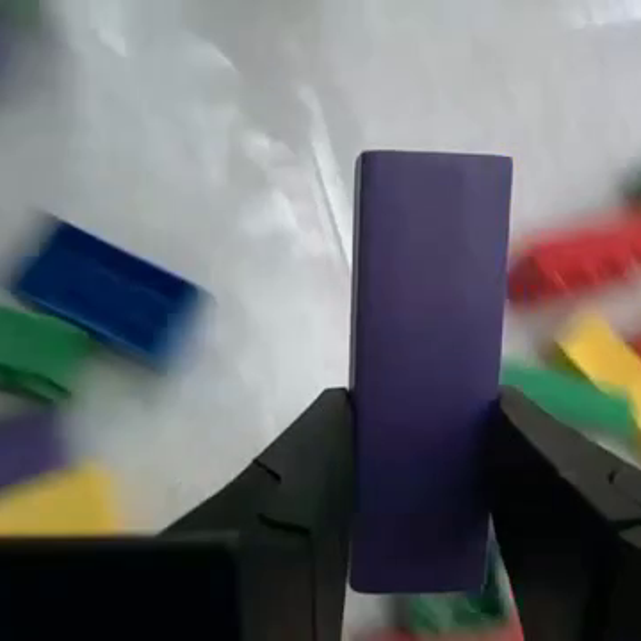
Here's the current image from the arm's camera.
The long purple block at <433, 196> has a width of 2.4 cm.
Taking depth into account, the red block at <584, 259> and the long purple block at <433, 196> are 16.1 cm apart.
